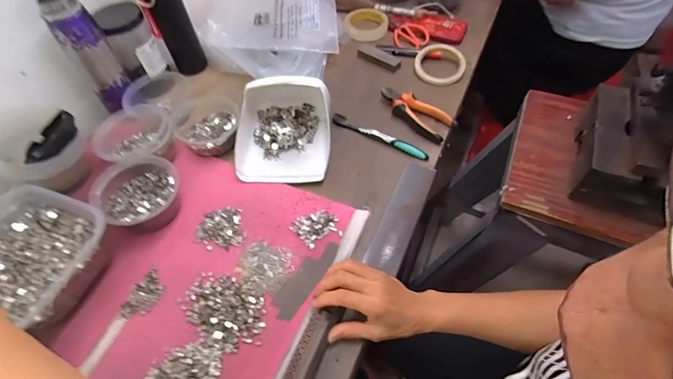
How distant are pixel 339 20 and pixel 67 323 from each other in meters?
0.731

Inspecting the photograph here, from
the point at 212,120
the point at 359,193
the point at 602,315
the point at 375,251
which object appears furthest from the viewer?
the point at 212,120

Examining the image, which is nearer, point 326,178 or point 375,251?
point 375,251

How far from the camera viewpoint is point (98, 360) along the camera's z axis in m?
0.431

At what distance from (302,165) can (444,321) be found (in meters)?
0.314

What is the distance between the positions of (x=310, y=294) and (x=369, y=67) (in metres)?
0.489

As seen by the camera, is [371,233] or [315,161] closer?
[371,233]

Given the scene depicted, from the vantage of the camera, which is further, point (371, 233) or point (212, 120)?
point (212, 120)

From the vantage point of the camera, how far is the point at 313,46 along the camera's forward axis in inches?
28.75

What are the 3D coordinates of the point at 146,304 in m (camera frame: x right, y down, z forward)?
(-0.248, 0.150, 0.465)

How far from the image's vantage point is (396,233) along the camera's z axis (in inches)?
20.28

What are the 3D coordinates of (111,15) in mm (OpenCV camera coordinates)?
(-405, -312, 639)

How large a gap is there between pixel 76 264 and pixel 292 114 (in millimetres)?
389

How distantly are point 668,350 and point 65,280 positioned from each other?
0.542 m

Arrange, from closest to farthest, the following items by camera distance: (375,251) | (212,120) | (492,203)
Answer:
(375,251)
(212,120)
(492,203)

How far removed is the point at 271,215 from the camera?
21.06 inches

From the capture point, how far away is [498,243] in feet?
2.221

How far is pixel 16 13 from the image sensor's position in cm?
54.7

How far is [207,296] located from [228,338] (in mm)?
63

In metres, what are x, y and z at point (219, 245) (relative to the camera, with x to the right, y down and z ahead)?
(-0.168, 0.080, 0.509)

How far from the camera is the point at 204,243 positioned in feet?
1.678

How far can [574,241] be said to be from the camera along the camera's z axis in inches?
23.54

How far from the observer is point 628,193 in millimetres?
527
